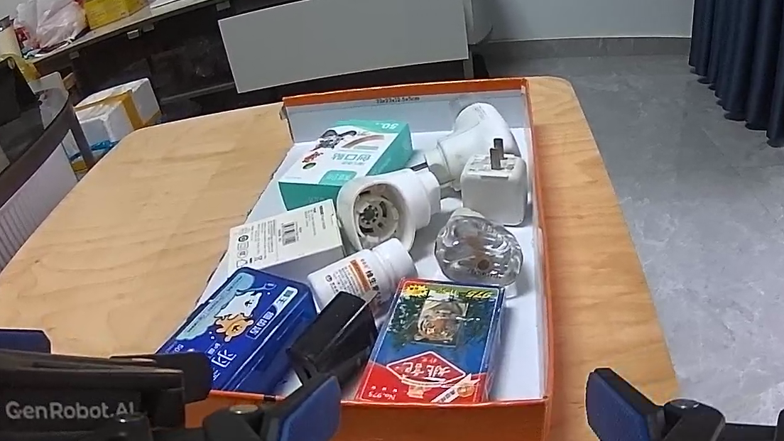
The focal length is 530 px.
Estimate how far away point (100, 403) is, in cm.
11.6
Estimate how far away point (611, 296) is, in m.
0.296
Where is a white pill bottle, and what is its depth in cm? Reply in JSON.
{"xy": [364, 274], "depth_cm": 28.5}
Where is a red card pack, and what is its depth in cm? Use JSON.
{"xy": [435, 341], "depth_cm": 25.6}
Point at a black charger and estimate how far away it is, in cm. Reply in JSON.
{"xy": [335, 334], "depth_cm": 24.8}
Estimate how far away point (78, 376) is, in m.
0.110
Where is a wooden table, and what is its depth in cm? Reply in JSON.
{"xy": [105, 245], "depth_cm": 39.9}
